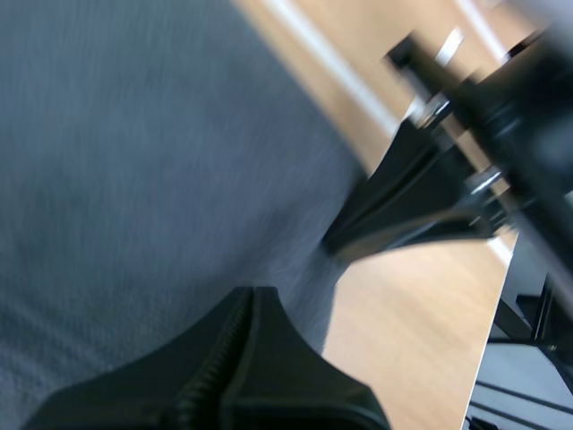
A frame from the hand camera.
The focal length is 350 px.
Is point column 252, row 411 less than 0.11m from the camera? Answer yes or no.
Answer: yes
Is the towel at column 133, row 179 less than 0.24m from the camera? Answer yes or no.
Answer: yes
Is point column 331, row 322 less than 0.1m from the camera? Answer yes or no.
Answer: no
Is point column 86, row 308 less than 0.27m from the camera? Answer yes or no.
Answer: yes
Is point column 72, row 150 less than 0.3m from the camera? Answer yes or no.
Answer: yes
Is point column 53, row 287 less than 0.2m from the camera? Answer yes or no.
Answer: yes
